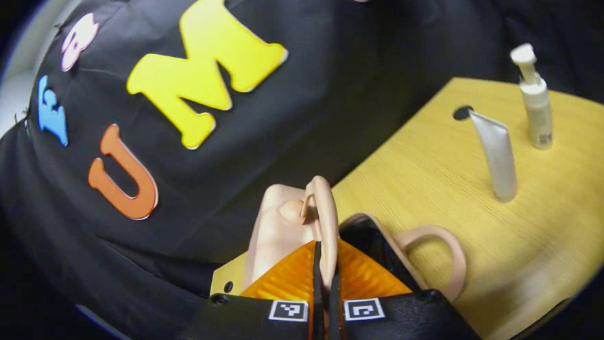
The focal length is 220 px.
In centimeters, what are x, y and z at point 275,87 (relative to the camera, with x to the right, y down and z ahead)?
(-6.3, -20.9, 45.6)

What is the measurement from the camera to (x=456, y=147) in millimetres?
346

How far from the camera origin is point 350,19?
1.261 ft

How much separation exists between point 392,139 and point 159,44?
2.229 feet

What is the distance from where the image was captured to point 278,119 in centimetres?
49.1

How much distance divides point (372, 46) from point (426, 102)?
0.232 m

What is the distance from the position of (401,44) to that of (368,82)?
0.152 meters

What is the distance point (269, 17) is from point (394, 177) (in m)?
0.499

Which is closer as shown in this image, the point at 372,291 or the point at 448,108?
the point at 372,291

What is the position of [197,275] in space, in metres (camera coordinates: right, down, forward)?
(-0.454, 0.516, 0.741)

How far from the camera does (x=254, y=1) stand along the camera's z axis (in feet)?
1.140

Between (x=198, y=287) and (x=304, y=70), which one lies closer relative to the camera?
(x=304, y=70)

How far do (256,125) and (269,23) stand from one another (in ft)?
0.904

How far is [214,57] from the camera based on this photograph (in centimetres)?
40.9

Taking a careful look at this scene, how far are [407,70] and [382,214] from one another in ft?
1.325

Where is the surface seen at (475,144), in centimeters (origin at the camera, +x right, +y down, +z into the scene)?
(32.5, -4.6, 31.1)

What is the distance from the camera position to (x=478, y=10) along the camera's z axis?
1.053 ft

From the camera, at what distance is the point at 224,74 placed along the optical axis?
43.1 cm

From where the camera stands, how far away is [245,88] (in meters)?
0.452

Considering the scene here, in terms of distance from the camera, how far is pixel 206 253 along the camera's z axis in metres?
0.687

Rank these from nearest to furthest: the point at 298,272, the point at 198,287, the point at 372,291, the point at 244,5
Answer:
the point at 372,291
the point at 298,272
the point at 244,5
the point at 198,287

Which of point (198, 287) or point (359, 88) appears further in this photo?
point (198, 287)

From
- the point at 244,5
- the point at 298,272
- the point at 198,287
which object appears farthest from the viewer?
the point at 198,287
